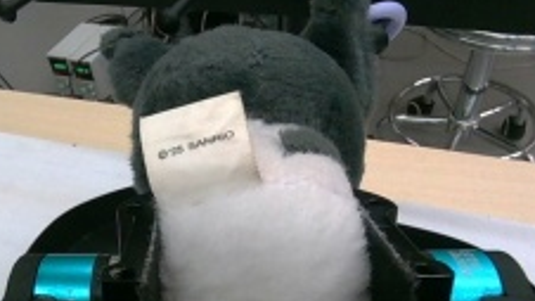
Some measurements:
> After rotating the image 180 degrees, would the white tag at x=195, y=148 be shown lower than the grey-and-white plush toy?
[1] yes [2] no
[1] yes
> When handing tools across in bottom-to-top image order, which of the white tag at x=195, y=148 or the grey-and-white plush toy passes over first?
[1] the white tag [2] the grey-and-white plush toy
[2] the grey-and-white plush toy
